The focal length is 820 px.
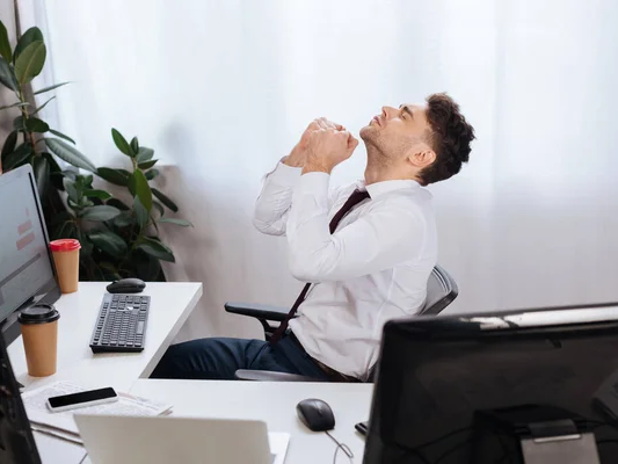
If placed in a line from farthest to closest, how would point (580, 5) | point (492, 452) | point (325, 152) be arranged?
point (580, 5), point (325, 152), point (492, 452)

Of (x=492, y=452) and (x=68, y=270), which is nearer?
(x=492, y=452)

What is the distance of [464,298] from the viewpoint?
3223 millimetres

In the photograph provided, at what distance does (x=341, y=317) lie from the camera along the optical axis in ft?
6.99

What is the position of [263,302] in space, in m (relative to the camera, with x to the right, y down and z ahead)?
(-0.18, 0.28, 3.31)

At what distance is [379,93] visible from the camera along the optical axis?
9.86 feet

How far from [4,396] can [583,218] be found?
2465 millimetres

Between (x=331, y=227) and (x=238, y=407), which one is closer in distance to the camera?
(x=238, y=407)

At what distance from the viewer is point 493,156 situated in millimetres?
3028

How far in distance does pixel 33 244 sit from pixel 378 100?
4.68ft

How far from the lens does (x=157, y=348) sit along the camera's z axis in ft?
6.49

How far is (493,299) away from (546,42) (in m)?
0.99

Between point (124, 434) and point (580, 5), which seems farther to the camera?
point (580, 5)

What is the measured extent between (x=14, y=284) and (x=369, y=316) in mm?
879

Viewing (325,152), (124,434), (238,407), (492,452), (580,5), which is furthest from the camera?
(580,5)

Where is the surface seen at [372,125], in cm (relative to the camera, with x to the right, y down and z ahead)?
(17, -29, 222)

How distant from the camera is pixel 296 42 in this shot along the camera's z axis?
3006mm

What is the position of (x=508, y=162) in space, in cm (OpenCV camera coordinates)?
(74, -26, 303)

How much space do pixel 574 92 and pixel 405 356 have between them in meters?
2.25

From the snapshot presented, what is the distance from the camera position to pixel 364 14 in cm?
295

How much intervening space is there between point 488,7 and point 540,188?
0.69 metres

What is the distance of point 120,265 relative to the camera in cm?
309

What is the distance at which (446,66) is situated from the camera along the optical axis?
2.96 m
